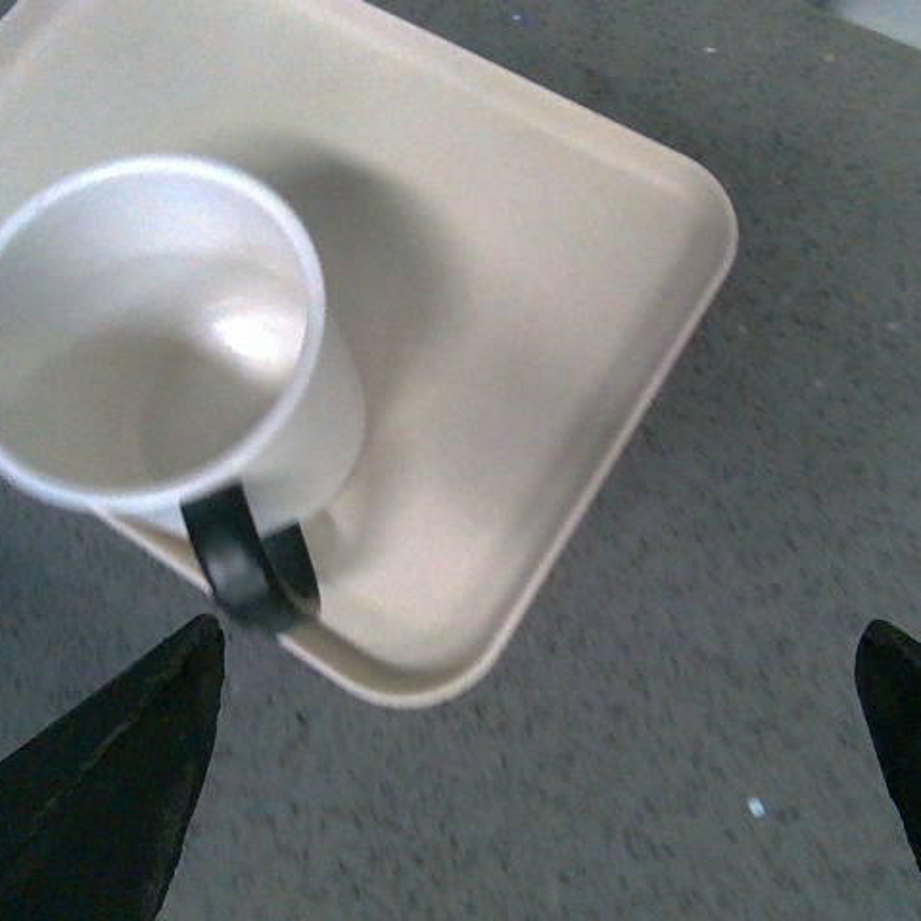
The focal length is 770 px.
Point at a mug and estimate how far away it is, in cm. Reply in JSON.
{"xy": [152, 365], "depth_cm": 26.7}
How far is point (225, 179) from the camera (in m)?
0.195
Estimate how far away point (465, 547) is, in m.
0.252
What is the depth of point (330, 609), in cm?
24.8
